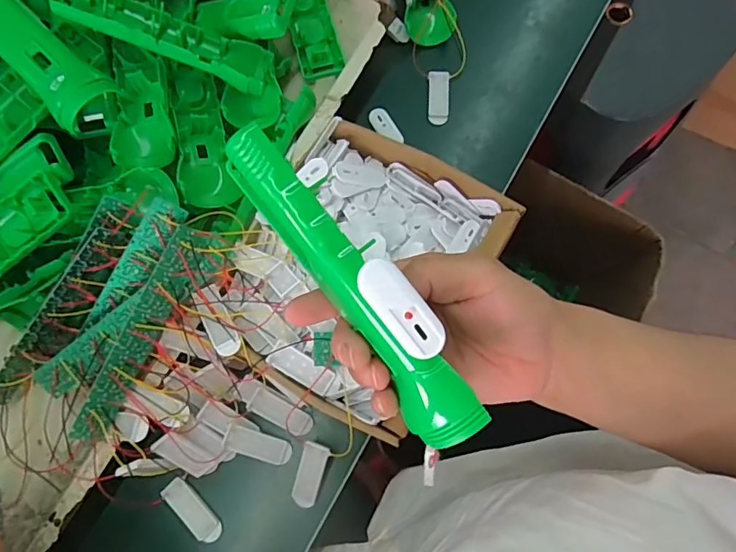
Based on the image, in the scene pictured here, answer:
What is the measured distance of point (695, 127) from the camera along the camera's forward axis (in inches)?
47.06

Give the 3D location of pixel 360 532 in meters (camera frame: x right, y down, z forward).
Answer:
(-0.007, 0.236, 0.473)

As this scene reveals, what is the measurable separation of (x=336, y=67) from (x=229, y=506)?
39.6 centimetres

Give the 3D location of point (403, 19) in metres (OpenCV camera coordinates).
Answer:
(0.035, -0.254, 0.508)

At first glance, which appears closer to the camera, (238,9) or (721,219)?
(238,9)

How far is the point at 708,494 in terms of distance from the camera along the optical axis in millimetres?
228

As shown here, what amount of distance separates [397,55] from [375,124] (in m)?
0.086

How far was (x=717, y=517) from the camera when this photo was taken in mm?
216

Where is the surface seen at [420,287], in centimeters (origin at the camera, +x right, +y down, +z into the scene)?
(2.5, 0.5, 24.2)

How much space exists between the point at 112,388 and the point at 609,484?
33.6 cm

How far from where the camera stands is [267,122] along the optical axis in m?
0.438

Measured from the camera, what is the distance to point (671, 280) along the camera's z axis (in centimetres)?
118.3

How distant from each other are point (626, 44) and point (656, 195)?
0.550 m

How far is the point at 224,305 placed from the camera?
394 millimetres

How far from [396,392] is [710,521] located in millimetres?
142

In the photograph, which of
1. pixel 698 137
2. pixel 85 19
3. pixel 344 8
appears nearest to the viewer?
pixel 85 19

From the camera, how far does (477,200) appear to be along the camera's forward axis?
0.434 m

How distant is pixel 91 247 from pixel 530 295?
30.5 cm

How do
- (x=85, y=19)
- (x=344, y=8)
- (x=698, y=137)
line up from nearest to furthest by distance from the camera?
(x=85, y=19), (x=344, y=8), (x=698, y=137)

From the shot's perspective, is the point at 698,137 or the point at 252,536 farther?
the point at 698,137

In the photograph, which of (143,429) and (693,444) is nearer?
(693,444)

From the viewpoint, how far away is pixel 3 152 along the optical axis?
0.384 metres

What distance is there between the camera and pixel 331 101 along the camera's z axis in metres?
0.450
